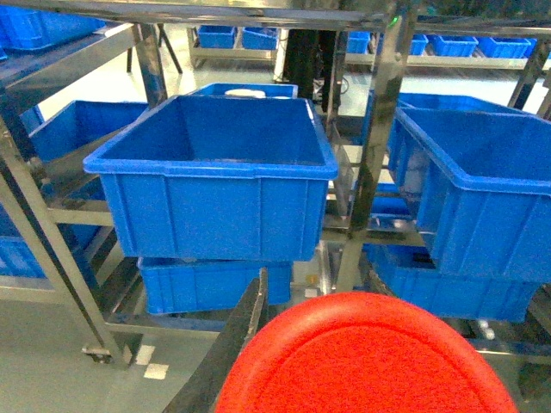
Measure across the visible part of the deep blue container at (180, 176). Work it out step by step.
True size ≈ 32.4 cm
Endpoints: (99, 174), (327, 181)
Size in pixels = √((327 - 99)² + (181 - 174)²) = 228 px
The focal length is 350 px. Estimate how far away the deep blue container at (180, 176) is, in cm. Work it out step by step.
Depth = focal length · true size / size in pixels = 350 · 32.4 / 228 = 49.7 cm
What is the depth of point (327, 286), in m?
1.144
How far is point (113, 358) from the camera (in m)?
1.083
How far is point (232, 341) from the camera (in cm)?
7.2
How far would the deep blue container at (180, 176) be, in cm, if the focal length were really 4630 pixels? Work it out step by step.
Depth = focal length · true size / size in pixels = 4630 · 32.4 / 228 = 657.9 cm
